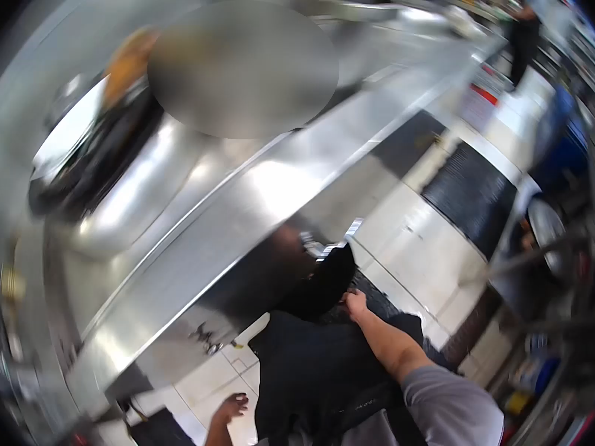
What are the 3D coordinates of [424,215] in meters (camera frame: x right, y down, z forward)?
(0.608, -0.038, 0.980)

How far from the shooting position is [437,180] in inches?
42.73

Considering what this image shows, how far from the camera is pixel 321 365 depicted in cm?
56.4

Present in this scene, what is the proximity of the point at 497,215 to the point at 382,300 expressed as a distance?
0.80 metres

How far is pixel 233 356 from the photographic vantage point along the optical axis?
0.90 m

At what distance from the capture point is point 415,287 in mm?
863

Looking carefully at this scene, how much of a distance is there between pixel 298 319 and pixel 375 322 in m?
0.22

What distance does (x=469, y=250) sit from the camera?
2.727 feet

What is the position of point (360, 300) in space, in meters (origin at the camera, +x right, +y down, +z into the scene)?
(0.189, 0.232, 0.641)

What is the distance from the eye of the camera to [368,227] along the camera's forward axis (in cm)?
97.9

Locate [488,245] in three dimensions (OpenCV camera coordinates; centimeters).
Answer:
(92.9, 10.5, 82.1)

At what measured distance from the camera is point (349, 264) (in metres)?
0.76

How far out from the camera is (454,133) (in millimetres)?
1163

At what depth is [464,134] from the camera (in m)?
1.17
